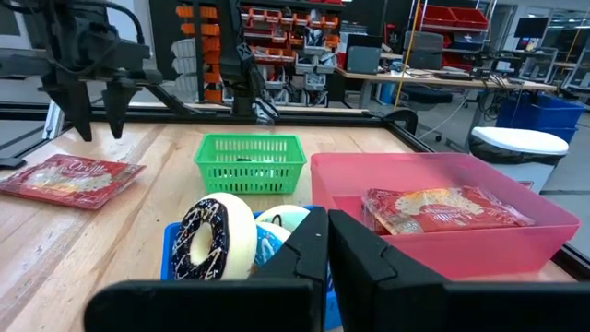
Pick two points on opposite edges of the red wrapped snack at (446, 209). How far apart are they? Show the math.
Actual span: about 18.1 cm
Opposite edges: (364, 212), (514, 207)
Span in pixels = sqrt((514 - 364)^2 + (212 - 207)^2) = 150 px
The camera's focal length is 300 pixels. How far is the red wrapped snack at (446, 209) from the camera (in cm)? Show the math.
Depth = focal length * actual span / span in pixels = 300 * 18.1 / 150 = 36.2 cm
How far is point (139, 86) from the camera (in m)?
0.43
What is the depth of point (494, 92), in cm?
274.7
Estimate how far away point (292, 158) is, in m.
0.49
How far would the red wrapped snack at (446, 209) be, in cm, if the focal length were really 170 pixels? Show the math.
Depth = focal length * actual span / span in pixels = 170 * 18.1 / 150 = 20.5 cm
